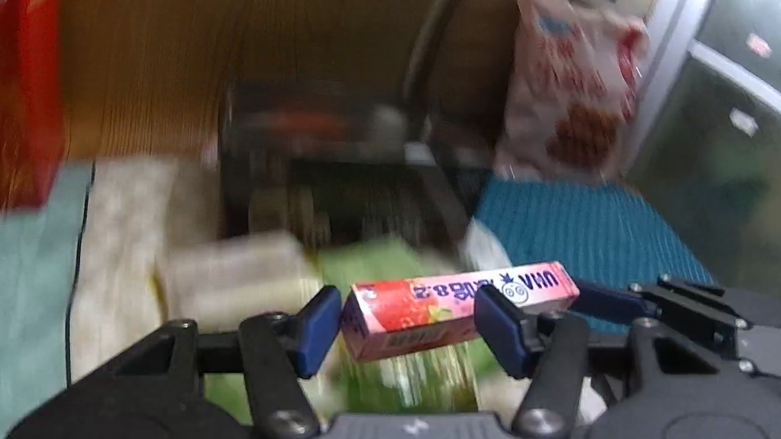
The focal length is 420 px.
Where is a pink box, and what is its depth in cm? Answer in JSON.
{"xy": [387, 317], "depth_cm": 13.3}
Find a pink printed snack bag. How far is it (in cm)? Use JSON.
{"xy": [571, 101], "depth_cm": 45.6}
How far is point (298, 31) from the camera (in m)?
0.374
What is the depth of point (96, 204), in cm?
26.1
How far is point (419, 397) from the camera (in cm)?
20.6
